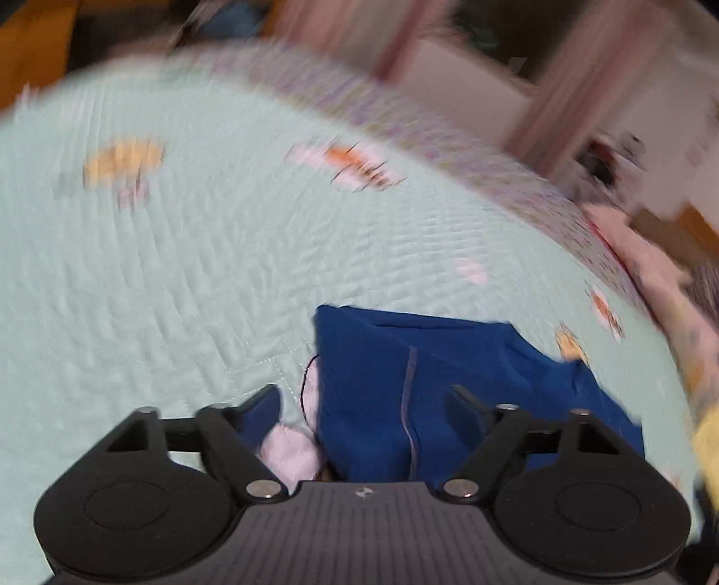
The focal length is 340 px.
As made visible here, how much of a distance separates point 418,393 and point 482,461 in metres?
0.162

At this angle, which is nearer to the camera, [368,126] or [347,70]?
[368,126]

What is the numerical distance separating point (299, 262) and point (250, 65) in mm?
741

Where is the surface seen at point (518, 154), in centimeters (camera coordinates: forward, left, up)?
(189.5, -104.2, 104.7)

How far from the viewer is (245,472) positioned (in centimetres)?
6.5

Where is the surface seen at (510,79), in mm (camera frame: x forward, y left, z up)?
(1645, -963, 1506)

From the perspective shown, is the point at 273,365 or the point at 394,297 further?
the point at 394,297

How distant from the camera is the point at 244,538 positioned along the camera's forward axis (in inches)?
1.75

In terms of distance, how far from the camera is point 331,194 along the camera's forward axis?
14.45 inches

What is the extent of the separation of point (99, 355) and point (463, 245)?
1.366ft

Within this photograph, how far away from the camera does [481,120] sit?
1871mm

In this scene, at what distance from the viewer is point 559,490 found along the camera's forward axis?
0.053m

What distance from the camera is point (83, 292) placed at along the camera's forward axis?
16.8 cm

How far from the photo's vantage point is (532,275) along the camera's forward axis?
0.476m

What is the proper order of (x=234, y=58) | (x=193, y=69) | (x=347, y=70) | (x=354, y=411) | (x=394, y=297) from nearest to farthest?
(x=354, y=411)
(x=394, y=297)
(x=193, y=69)
(x=234, y=58)
(x=347, y=70)

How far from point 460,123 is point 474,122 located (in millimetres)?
97

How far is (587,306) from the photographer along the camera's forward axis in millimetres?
523

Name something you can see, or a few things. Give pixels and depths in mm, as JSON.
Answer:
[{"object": "deep-blue ribbed knit garment", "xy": [449, 373], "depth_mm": 252}, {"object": "pale mint quilted bedspread", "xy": [157, 270], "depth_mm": 207}]
